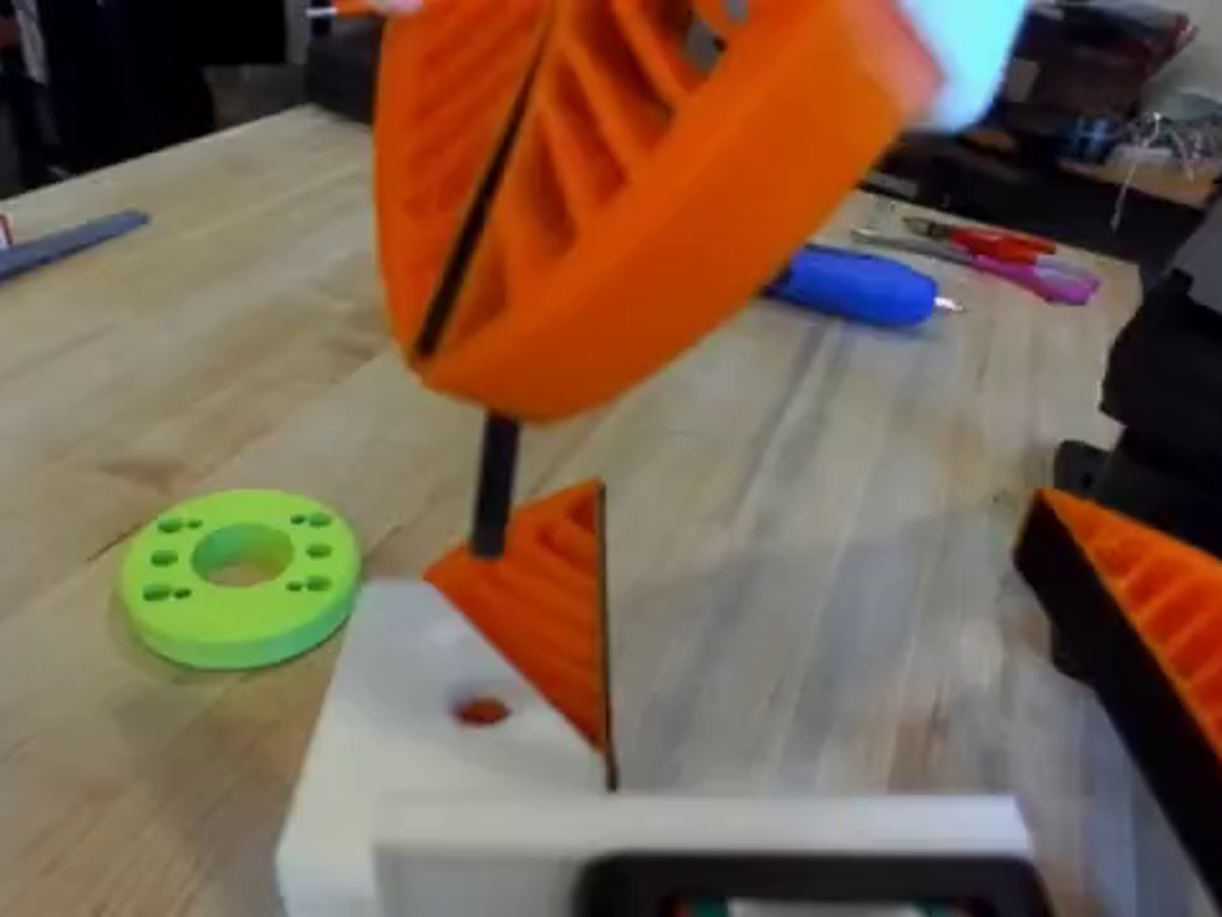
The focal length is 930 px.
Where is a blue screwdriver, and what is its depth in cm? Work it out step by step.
Location: (846, 284)
Edges: (858, 321), (872, 254)
Apparent size = sqrt((872 - 858)^2 + (321 - 254)^2) = 68 px
Physical size: about 4.7 cm
Distance from the camera = focal length * physical size / apparent size = 930 * 4.7 / 68 = 64.3 cm
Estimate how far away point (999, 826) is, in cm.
12.6
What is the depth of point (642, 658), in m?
0.380
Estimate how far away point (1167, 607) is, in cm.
13.3
